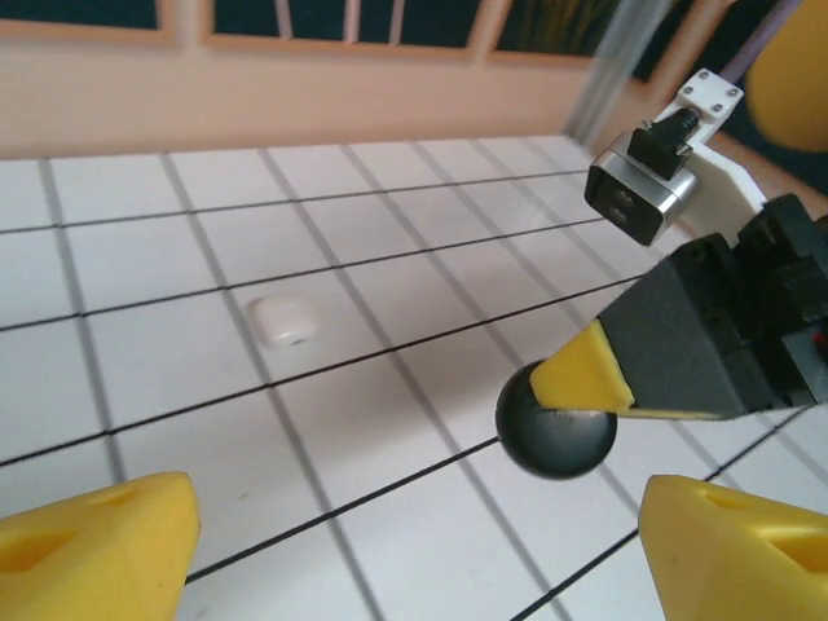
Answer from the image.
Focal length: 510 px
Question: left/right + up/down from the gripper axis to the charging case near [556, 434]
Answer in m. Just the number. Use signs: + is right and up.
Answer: 0.057, -0.064

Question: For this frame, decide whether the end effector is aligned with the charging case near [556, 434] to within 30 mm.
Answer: Nope

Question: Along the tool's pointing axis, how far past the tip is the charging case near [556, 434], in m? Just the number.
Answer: 0.095

